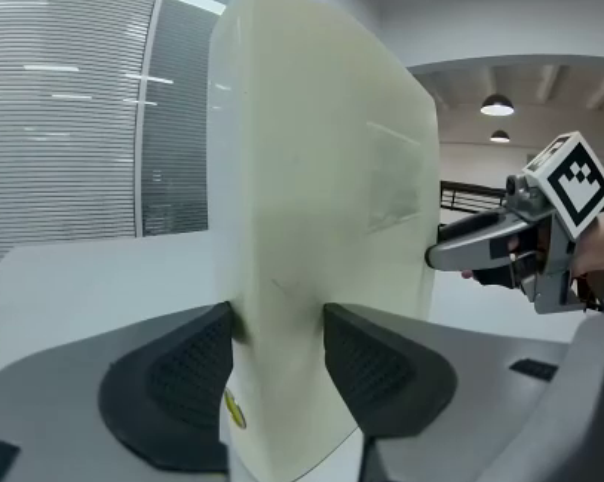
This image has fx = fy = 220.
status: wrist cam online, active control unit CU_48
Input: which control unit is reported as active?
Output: CU_48
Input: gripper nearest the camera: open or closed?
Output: It's open, with its two dark fingers spread apart.
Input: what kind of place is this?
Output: It's an indoor room with blinds over large windows and hanging ceiling lamps.
Input: Is pixel (198, 325) further back in the scene than the box at (321, 248)? Write 1 for yes and 0 for no.
Output: 0
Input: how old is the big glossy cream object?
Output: Can't tell its age from a photo.
